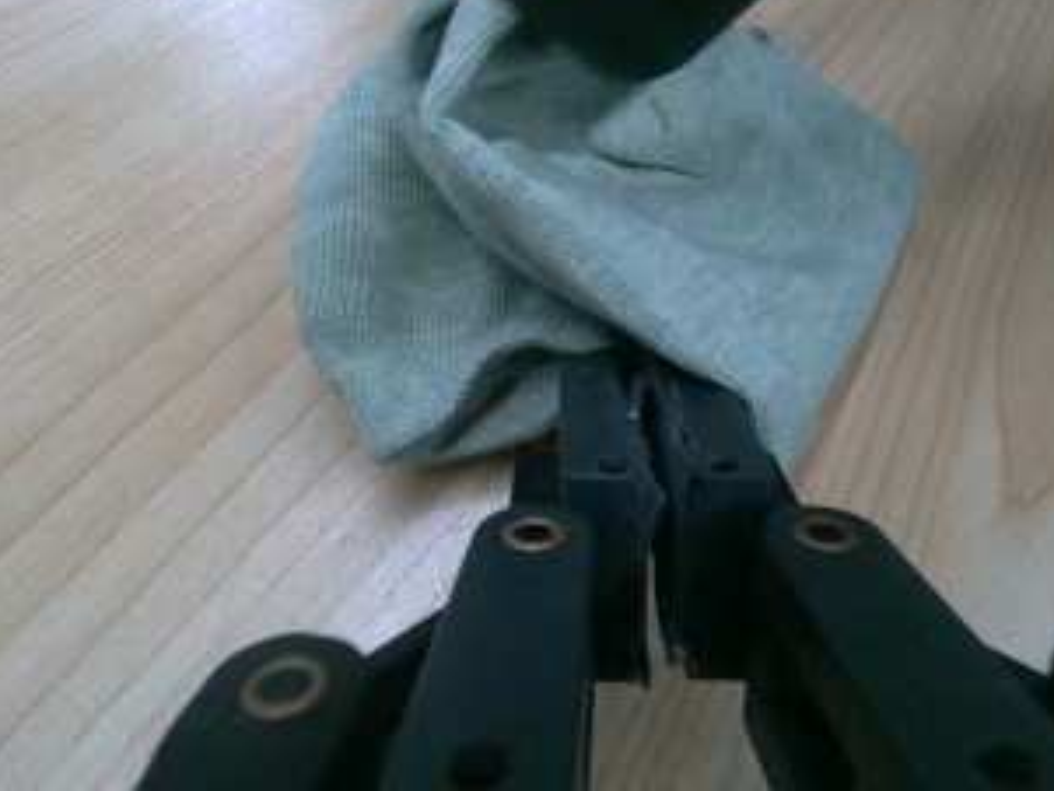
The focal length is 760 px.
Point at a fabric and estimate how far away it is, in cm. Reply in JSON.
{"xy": [555, 208], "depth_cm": 8.4}
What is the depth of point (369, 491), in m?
0.116
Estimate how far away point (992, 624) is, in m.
0.111
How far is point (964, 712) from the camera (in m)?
0.047
